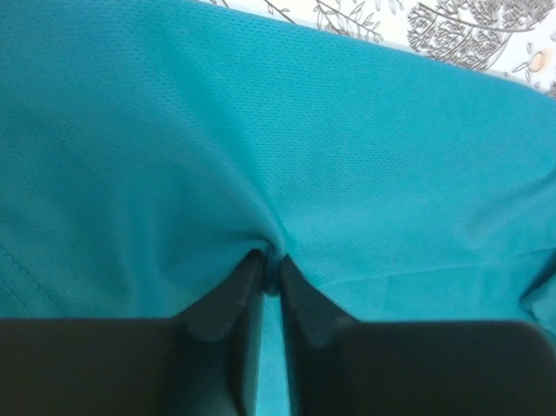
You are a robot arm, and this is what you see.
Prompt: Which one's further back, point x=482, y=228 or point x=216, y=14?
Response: It's point x=482, y=228.

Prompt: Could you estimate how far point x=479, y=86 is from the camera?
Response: About 15.6 centimeters from the camera.

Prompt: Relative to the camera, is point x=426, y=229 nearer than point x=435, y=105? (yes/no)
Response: no

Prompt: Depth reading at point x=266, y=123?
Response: It's 13.1 centimeters away.

